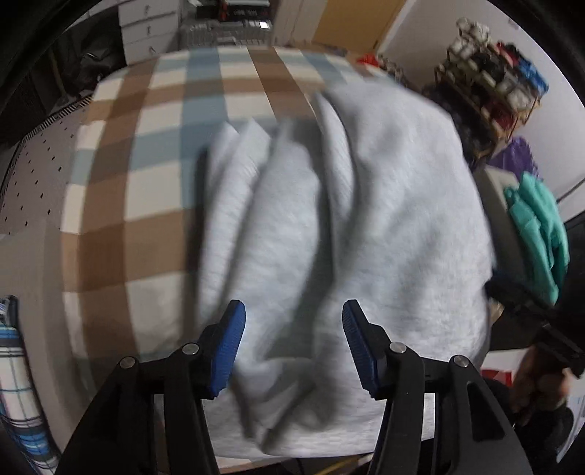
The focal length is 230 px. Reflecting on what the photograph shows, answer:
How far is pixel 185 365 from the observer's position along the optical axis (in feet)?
0.23

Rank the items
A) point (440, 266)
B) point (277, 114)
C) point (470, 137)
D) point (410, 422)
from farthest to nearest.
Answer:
point (470, 137)
point (277, 114)
point (440, 266)
point (410, 422)

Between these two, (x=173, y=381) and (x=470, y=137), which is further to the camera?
(x=470, y=137)

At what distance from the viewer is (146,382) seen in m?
0.06

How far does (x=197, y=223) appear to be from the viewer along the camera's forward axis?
19.5 cm

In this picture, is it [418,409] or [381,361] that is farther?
[381,361]

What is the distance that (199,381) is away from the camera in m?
0.07

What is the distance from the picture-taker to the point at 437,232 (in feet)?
0.51

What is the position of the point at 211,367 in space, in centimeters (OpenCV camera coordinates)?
(-3.0, 4.4, 7.2)

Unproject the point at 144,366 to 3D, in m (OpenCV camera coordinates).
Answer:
(-0.061, 0.048, 0.069)

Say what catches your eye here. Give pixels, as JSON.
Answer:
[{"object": "grey garment", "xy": [351, 234]}, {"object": "table", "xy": [154, 175]}]

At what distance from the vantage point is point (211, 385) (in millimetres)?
66

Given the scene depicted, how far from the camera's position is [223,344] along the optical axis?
8.6 cm

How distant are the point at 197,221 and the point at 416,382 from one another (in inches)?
7.92

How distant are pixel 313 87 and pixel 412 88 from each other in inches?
66.13

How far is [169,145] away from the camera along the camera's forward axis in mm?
215

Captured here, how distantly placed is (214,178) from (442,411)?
0.22m
